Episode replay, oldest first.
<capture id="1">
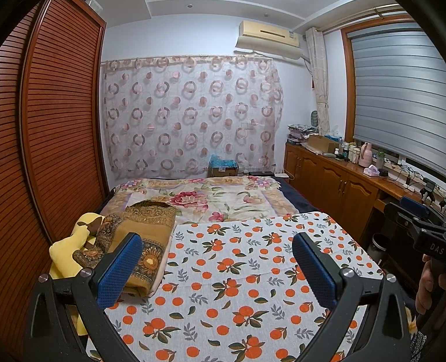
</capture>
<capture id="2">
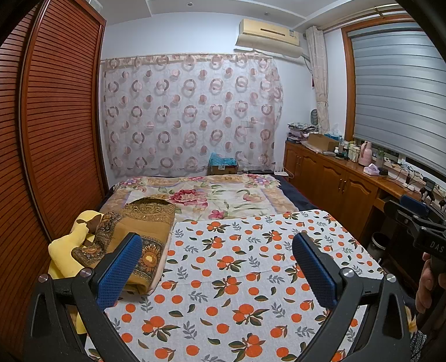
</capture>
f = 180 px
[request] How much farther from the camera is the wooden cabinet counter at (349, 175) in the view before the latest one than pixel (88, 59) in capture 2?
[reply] 1.9 feet.
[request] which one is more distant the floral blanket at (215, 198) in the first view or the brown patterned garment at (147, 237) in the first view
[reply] The floral blanket.
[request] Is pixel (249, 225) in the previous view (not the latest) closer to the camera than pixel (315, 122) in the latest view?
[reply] Yep.
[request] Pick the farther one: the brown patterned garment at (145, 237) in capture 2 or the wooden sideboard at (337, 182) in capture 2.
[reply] The wooden sideboard.
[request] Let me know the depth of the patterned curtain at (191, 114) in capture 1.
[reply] 6.4 feet.
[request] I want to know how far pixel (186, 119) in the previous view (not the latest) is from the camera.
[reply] 6.4 feet.
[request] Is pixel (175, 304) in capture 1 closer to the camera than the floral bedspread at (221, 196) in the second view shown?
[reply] Yep.
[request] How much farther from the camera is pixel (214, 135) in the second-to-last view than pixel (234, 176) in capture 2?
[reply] 1.8 feet.
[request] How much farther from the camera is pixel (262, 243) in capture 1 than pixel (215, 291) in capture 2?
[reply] 0.5 feet.
